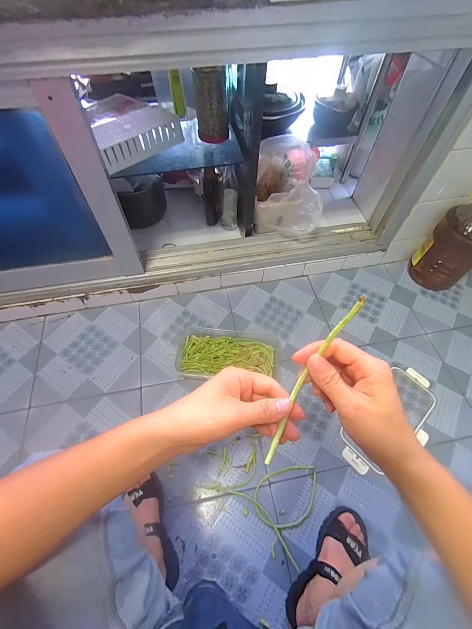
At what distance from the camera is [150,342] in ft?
2.782

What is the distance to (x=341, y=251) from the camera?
3.041ft

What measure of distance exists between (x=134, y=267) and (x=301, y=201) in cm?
57.7

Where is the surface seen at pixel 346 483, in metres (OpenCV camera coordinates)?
(0.270, 0.413, 0.672)

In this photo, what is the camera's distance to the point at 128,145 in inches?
26.91

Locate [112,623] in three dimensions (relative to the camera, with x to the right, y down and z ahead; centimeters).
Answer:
(-12.8, 32.0, 28.5)

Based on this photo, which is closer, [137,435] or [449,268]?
[137,435]

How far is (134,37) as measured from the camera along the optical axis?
0.431 metres

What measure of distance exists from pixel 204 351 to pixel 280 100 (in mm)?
875

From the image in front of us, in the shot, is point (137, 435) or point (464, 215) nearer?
point (137, 435)

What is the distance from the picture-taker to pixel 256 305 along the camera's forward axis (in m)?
0.925

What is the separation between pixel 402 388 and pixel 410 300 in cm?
32.1

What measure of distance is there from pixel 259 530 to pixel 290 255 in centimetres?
74.7

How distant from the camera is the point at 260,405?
0.247 m

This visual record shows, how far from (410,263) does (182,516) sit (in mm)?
1049

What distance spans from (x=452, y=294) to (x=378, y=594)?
0.964 metres

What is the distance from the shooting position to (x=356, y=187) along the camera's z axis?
1076 mm

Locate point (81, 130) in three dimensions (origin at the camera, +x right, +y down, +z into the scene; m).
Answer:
(-0.288, -0.343, 0.513)

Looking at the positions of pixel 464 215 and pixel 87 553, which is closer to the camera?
pixel 87 553

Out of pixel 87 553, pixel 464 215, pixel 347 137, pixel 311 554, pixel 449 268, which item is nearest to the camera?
pixel 87 553

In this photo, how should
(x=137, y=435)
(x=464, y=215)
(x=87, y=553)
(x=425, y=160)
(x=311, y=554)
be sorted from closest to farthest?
(x=137, y=435)
(x=87, y=553)
(x=311, y=554)
(x=425, y=160)
(x=464, y=215)

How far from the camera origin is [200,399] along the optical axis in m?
0.247

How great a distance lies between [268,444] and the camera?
702 millimetres
